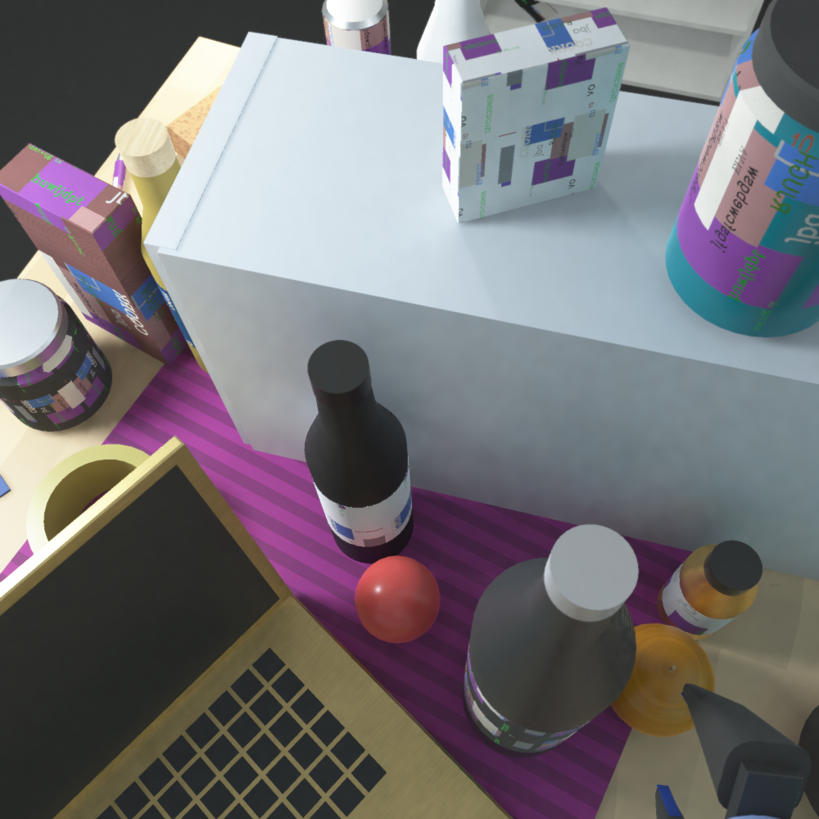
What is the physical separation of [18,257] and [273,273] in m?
1.302

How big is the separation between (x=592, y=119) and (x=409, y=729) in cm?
38.0

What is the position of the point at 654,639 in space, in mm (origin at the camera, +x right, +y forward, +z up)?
(150, 511, -140)

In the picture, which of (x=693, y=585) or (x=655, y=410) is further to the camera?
(x=693, y=585)

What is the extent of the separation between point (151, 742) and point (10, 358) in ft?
0.896

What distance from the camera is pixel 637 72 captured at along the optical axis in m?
1.674

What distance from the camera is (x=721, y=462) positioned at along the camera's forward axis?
0.466m

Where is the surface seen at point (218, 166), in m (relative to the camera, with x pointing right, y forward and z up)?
(-0.103, 0.449, 0.130)

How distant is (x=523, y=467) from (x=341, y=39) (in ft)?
1.252

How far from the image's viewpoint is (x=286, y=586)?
0.566 meters

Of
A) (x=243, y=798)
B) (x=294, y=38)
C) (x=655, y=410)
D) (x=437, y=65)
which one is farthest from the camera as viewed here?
(x=294, y=38)

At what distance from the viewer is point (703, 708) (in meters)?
0.337

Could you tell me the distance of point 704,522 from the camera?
544 mm

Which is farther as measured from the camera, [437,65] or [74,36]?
[74,36]

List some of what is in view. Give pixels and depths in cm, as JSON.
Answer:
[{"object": "ball", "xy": [397, 599], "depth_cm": 52.9}]

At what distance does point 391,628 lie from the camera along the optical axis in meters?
0.532

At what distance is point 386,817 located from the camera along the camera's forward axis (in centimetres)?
51.3

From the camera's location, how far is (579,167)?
16.32 inches
